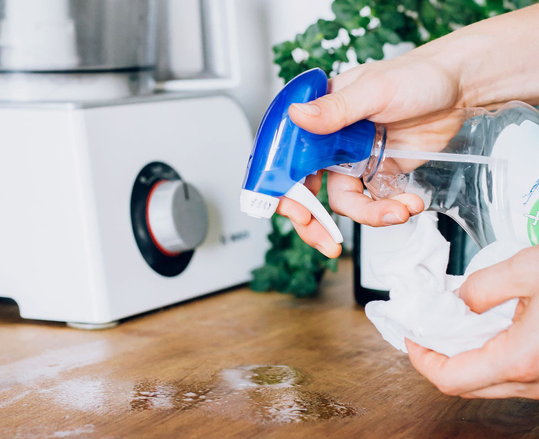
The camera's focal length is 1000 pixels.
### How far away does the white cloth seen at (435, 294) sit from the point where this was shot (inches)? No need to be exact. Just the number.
22

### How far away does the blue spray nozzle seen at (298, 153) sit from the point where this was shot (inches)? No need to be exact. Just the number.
24

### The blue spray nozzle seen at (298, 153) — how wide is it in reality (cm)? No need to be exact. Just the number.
10

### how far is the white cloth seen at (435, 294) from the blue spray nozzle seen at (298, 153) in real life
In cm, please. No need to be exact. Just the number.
12

